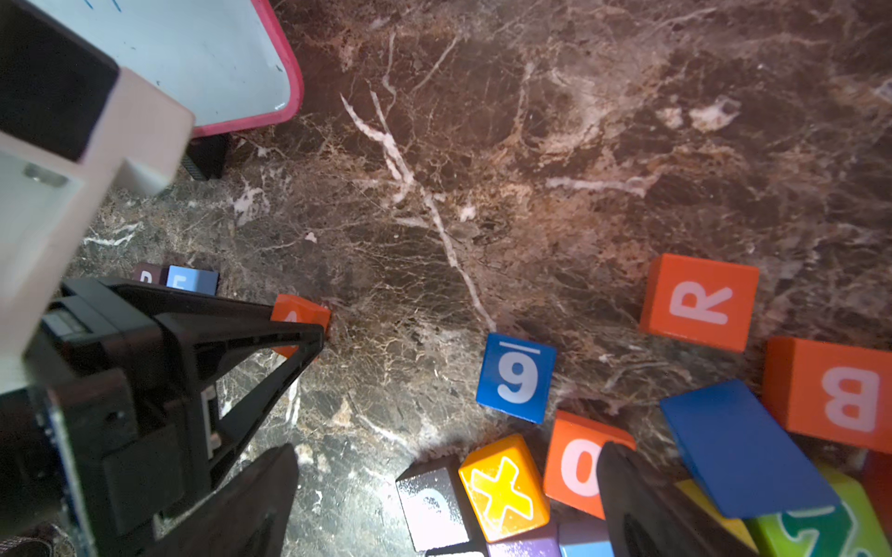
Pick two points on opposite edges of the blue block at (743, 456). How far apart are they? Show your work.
Physical size ≈ 3.3 cm
Edges: (703, 491), (780, 427)
Size in pixels = √((780 − 703)² + (491 − 427)²) = 100 px
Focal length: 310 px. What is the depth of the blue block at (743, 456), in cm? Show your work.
Depth = focal length × physical size ÷ size in pixels = 310 × 3.3 ÷ 100 = 10.2 cm
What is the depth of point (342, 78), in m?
0.199
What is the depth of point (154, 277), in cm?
22.2
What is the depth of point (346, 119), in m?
0.195
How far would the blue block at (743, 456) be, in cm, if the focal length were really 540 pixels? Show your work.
Depth = focal length × physical size ÷ size in pixels = 540 × 3.3 ÷ 100 = 17.8 cm
